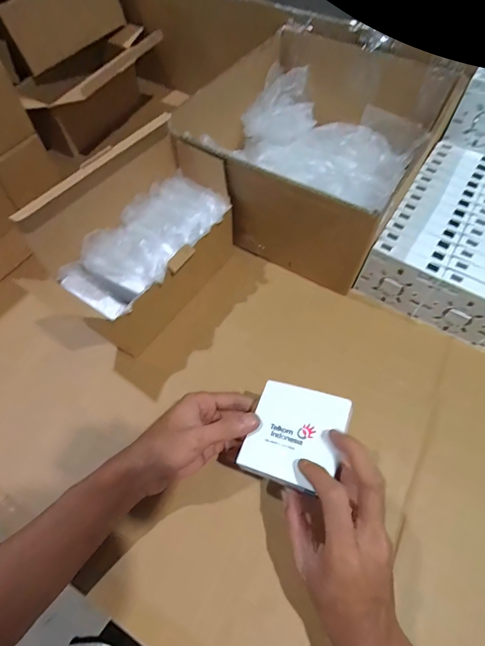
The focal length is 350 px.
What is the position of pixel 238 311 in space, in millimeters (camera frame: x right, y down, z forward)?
(-5, -15, 487)

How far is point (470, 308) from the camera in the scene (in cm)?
42.2

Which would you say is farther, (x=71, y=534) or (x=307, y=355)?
(x=307, y=355)

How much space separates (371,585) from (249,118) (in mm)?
608

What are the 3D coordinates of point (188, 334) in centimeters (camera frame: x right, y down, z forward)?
(-7.1, 1.5, 46.8)

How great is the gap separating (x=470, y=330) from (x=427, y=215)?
15.8 centimetres

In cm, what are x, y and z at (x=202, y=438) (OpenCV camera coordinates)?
(-3.6, 10.4, 31.8)

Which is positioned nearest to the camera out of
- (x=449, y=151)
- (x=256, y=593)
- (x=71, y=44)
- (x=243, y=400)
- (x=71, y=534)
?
(x=71, y=534)

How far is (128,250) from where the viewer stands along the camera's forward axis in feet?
1.367

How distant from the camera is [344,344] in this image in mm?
474

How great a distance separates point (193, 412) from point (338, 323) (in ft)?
0.785

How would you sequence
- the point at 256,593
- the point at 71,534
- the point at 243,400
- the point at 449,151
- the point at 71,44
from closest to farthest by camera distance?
the point at 71,534 → the point at 243,400 → the point at 256,593 → the point at 449,151 → the point at 71,44

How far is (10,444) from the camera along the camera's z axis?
1.396 ft

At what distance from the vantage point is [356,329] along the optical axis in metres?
0.478

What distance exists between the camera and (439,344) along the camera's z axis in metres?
0.463

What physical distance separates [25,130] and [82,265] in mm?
295

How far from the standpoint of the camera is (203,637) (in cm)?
43.7

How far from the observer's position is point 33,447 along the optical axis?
0.416 meters

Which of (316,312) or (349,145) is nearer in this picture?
(316,312)

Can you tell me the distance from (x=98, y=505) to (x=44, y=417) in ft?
0.568

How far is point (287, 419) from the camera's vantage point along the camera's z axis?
12.97 inches

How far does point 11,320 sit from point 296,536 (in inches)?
17.50

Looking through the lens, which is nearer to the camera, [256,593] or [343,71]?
[256,593]
